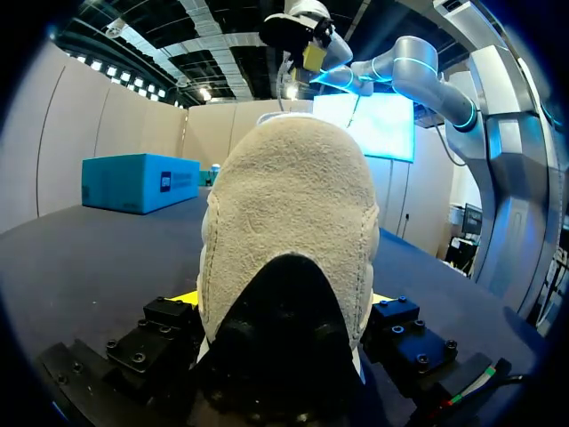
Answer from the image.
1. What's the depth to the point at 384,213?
2.029 m
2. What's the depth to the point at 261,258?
0.069 m
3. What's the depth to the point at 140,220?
0.310 m
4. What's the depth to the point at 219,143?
2.341 m
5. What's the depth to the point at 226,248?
0.073 m
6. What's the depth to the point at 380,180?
1.983 m
